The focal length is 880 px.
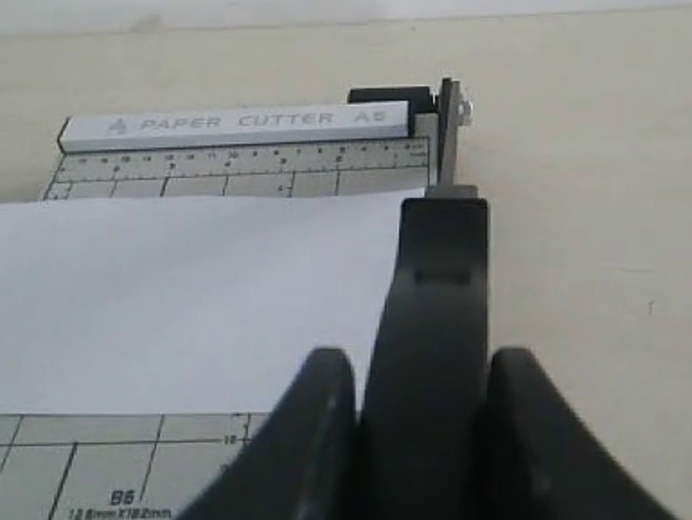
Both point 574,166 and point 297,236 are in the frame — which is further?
point 574,166

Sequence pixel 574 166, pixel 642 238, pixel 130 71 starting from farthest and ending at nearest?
pixel 130 71 → pixel 574 166 → pixel 642 238

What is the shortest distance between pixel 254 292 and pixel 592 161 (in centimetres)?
18.3

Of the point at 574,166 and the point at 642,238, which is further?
the point at 574,166

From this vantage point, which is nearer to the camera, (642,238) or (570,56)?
(642,238)

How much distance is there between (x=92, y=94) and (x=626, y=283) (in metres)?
0.323

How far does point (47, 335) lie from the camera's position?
349 millimetres

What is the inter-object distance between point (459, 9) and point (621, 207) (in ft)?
0.609

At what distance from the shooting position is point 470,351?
0.369ft

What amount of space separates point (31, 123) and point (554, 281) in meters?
0.308

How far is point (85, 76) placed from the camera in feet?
1.759

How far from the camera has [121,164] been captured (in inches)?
16.35

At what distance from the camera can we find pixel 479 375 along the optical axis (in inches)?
4.26

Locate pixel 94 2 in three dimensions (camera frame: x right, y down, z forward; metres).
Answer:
(-0.155, -0.159, 0.551)

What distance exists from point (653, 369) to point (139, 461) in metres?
0.190

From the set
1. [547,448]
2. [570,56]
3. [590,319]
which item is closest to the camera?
[547,448]

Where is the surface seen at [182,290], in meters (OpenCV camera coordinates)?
(-0.063, 0.011, 0.355)

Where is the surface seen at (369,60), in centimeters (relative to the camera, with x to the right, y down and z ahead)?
(1.3, -11.6, 50.9)

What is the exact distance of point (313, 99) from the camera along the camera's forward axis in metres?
0.490

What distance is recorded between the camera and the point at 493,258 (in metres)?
0.390

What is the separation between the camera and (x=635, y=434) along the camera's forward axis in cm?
32.3

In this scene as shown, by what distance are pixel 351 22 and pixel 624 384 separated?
0.298 meters

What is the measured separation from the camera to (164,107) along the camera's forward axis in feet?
1.652
